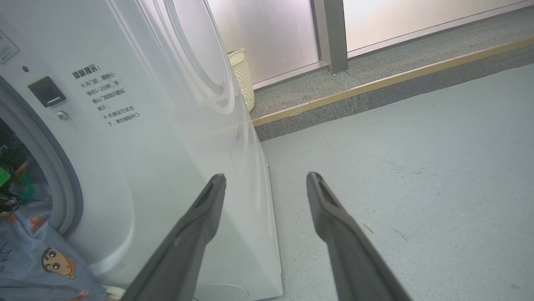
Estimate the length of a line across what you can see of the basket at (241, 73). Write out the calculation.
Physical size ~ 25.4 cm
Edge pixels: (235, 50), (251, 109)
Size in pixels = sqrt((251 - 235)**2 + (109 - 50)**2) = 61 px
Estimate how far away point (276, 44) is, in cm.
100.5
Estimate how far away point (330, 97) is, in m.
0.842
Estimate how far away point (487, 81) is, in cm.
77.8
